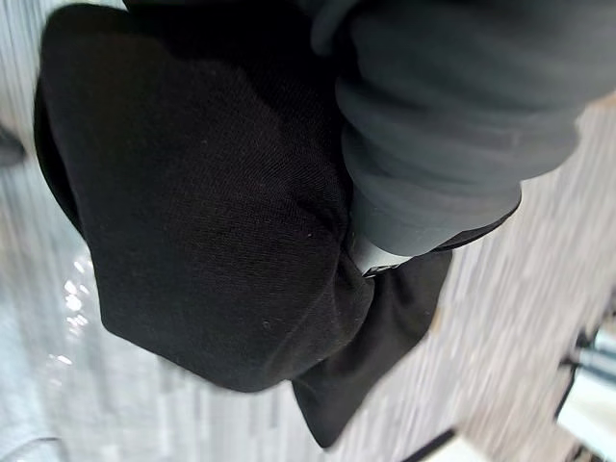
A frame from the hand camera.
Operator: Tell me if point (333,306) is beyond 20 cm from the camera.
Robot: nope
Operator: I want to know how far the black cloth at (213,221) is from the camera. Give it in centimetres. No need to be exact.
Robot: Depth: 7 cm.
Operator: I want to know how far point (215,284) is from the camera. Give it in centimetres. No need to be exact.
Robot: It's roughly 8 cm from the lens.
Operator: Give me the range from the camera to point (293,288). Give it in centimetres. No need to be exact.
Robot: 8 cm.
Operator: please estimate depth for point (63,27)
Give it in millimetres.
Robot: That's 78 mm.
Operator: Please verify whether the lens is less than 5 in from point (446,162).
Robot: yep
